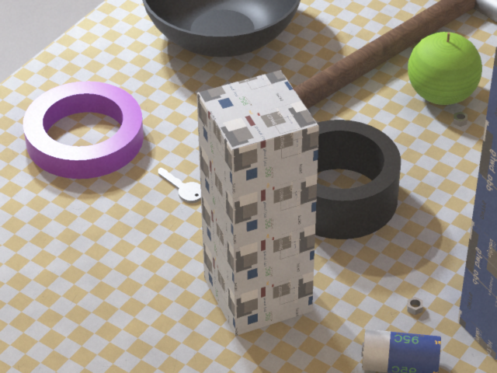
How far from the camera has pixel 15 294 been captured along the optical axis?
1.260m

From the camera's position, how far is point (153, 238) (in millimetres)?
1307

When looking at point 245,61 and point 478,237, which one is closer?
point 478,237

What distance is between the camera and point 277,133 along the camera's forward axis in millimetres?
1092

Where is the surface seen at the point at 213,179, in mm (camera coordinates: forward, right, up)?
(1150, -27, 6)

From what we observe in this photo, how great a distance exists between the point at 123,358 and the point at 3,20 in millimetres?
1912

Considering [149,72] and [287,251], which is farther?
[149,72]

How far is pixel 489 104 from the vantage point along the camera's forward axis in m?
1.066

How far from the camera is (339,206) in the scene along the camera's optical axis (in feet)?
4.187

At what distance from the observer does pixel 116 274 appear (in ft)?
4.185

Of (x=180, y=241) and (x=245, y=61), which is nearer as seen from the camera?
(x=180, y=241)

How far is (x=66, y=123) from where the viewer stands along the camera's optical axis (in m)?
1.419

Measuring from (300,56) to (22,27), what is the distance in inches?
63.18

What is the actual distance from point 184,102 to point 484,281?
40.0 cm

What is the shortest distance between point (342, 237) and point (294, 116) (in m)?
0.225

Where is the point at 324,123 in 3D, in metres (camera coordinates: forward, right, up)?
(1.343, 0.070, 0.057)

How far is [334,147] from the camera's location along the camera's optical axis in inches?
53.16
